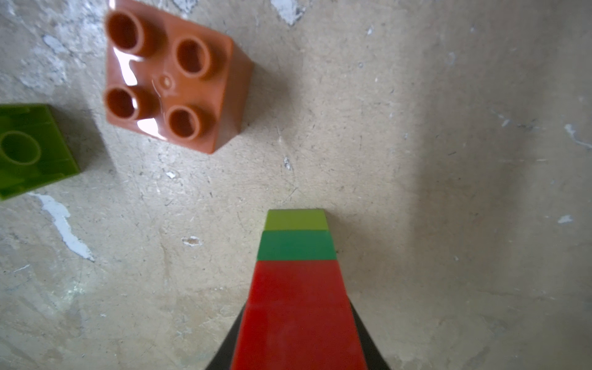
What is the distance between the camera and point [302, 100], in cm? 9.7 centimeters
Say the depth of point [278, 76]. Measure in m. 0.093 meters
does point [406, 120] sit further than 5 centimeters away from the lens yes
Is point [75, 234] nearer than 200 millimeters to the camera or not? yes
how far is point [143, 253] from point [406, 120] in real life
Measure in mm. 160 millimeters
